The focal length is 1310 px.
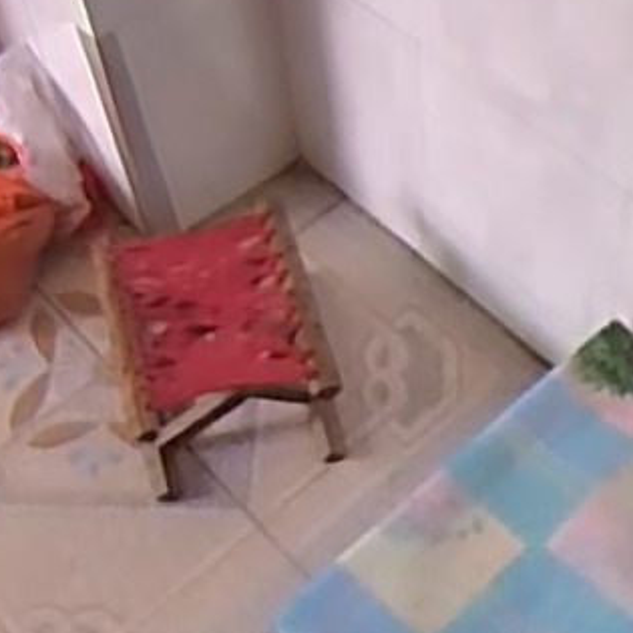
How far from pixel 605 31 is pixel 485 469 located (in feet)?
1.48

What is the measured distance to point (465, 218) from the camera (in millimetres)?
1530

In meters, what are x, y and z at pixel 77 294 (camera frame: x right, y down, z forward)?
(-0.306, -0.028, 1.683)

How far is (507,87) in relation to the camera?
4.557 feet

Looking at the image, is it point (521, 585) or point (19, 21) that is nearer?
point (521, 585)

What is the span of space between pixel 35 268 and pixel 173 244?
22.7cm

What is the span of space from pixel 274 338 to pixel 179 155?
0.39m

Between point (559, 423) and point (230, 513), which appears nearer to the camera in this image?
point (559, 423)

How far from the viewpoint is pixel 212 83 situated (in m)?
1.59

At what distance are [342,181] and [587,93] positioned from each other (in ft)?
1.29

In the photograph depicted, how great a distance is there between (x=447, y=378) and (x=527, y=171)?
270 millimetres

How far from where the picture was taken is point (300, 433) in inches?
60.17

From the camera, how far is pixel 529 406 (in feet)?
4.24

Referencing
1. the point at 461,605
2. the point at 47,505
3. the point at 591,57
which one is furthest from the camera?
the point at 47,505

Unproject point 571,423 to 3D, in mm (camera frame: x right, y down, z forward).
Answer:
(250, 104, 1274)

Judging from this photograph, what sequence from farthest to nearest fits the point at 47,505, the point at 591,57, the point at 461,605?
the point at 47,505, the point at 591,57, the point at 461,605

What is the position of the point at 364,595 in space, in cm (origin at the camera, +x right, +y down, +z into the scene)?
(4.4, 25.5, 119.0)

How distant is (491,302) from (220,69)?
1.405ft

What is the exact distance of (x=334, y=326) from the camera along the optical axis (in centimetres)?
159.6

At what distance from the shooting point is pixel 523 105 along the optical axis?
1395 mm

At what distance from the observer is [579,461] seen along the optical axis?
1.26 metres

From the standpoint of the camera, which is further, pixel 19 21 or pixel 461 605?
pixel 19 21

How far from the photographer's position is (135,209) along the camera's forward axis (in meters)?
1.71
